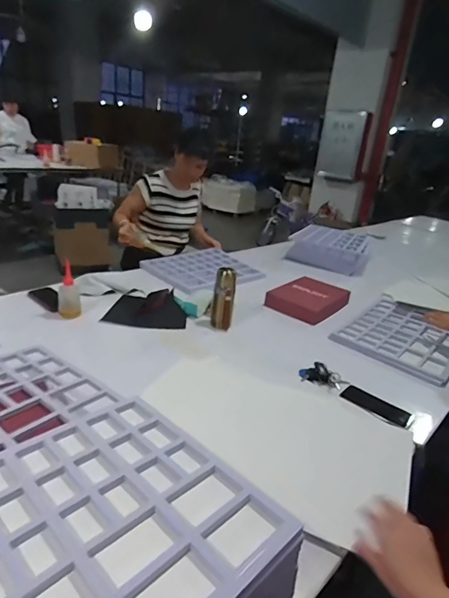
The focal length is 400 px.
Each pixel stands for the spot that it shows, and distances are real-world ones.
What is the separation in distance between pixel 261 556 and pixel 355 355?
86.7 cm

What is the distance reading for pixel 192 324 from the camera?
4.303ft

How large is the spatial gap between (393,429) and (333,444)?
14.8 cm

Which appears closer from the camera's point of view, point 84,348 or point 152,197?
point 84,348

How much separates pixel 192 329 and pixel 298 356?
0.354 metres

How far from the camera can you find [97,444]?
57.7 centimetres

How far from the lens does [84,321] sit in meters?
1.275

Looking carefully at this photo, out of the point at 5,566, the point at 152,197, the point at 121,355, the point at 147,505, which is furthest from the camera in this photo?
the point at 152,197

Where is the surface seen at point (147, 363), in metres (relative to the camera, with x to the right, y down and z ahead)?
(-0.247, 0.208, 1.287)

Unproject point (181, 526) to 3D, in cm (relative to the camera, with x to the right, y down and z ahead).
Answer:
(-5.0, 26.4, 46.5)

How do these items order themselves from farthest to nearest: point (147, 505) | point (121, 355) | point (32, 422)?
1. point (121, 355)
2. point (32, 422)
3. point (147, 505)

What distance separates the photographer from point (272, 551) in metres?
0.453

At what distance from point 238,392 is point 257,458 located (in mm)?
176

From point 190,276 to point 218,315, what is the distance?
437 mm

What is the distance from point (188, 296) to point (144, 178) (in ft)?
2.520

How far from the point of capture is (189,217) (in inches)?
84.44

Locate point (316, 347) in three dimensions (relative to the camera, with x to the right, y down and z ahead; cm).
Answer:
(29.9, 15.6, 129.4)

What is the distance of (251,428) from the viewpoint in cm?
107.1

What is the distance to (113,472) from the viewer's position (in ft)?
1.778

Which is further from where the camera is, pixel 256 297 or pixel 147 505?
pixel 256 297

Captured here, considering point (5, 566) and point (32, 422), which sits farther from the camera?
point (32, 422)

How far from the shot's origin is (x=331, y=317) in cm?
142.0

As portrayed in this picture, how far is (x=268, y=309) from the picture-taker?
4.958 feet
